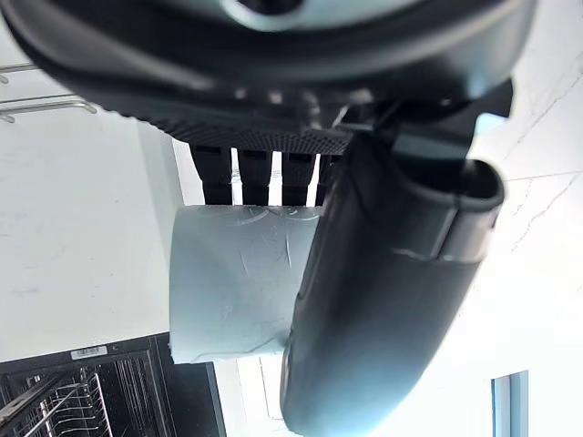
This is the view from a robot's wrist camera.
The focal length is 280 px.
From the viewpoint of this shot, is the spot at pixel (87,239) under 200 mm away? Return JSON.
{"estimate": false}
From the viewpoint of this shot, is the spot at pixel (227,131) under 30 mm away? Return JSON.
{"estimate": false}
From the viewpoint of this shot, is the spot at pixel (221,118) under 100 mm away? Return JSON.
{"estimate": true}
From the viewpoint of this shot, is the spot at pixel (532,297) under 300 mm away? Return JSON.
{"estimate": false}
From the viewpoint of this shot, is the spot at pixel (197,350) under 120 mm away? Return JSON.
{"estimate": true}
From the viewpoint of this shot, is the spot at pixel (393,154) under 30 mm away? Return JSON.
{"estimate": false}
